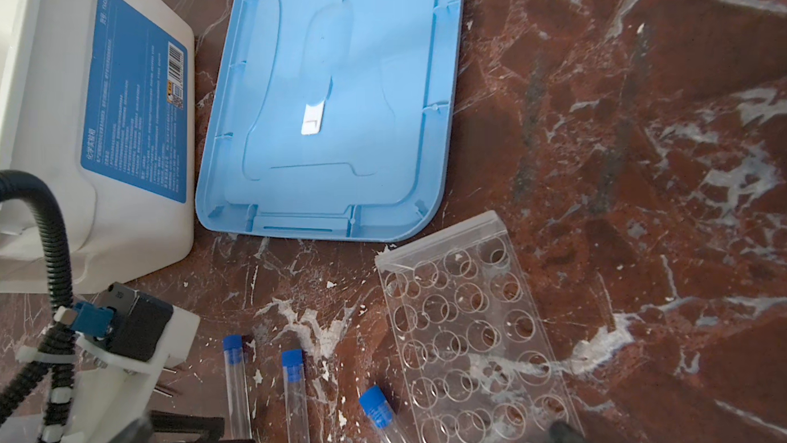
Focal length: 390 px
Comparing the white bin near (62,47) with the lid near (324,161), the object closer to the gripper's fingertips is the lid.
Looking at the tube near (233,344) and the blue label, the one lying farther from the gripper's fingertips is the blue label.
